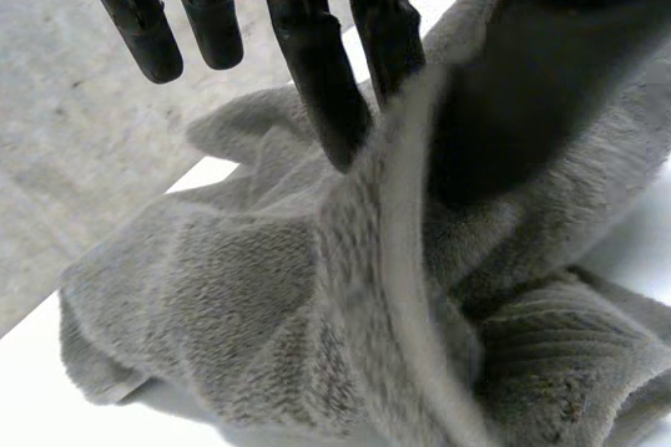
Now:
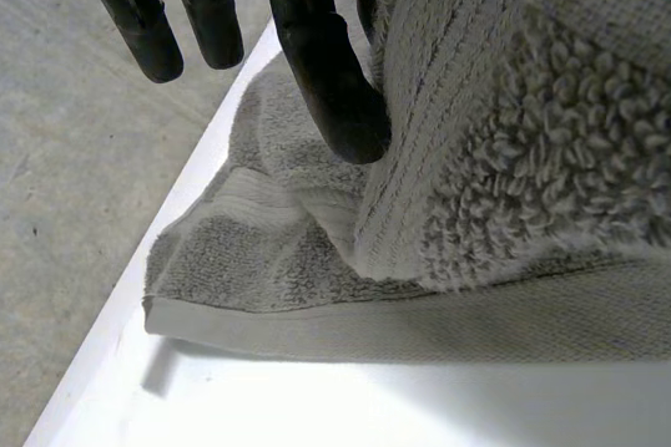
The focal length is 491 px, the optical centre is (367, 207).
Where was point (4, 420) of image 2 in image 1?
out of view
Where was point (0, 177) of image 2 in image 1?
out of view
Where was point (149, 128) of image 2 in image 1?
[13, 256]
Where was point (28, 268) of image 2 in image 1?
out of view
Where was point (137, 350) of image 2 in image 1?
out of view
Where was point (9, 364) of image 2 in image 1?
out of view
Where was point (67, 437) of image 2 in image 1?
out of view
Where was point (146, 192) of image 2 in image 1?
out of view
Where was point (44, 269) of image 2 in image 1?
out of view
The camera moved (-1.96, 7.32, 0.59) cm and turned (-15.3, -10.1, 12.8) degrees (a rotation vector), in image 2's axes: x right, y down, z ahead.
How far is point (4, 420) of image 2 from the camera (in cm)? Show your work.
Match in image 1: out of view, so can't triangulate
Estimated depth ≈ 50.4 cm
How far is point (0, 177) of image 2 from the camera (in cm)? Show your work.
Match in image 1: out of view, so can't triangulate
Estimated depth ≈ 50.6 cm
